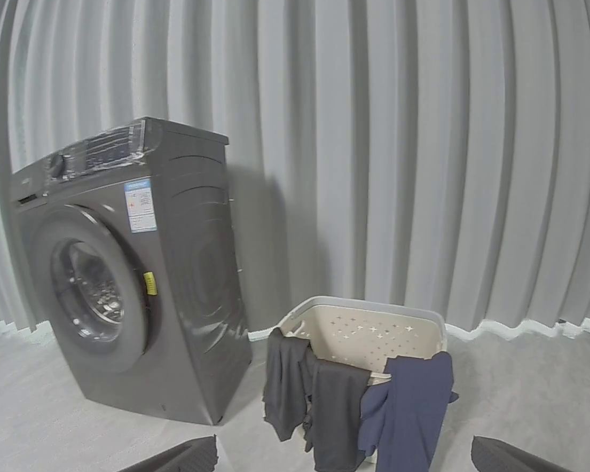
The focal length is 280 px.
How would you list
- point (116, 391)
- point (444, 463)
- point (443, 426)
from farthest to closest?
1. point (116, 391)
2. point (443, 426)
3. point (444, 463)

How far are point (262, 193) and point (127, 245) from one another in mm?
641

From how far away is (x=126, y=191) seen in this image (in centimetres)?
59.1

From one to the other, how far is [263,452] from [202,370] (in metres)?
0.286

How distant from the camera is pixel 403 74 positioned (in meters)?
0.931

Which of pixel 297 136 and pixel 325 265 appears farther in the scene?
pixel 325 265

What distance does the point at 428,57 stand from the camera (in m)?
0.944

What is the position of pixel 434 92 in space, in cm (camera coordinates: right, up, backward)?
(50.4, 57.4, -95.6)

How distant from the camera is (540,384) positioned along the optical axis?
678 millimetres

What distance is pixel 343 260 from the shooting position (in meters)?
1.114

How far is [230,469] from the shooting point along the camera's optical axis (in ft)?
1.868

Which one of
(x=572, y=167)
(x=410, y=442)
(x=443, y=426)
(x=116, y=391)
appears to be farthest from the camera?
(x=572, y=167)

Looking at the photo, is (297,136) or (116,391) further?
(297,136)

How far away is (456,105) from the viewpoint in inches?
36.30

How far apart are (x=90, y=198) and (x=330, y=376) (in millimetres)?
691

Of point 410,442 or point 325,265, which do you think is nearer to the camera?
point 410,442

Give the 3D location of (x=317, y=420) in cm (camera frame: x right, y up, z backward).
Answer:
(3.9, -39.3, -51.2)

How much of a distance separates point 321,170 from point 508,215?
2.717 ft

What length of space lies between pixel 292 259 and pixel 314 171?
0.364 meters

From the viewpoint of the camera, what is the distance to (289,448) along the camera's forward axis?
2.049 ft

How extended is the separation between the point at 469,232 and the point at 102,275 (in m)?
1.332

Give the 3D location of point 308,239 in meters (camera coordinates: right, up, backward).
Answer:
(0.055, -0.014, -1.166)

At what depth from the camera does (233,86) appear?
1.051m
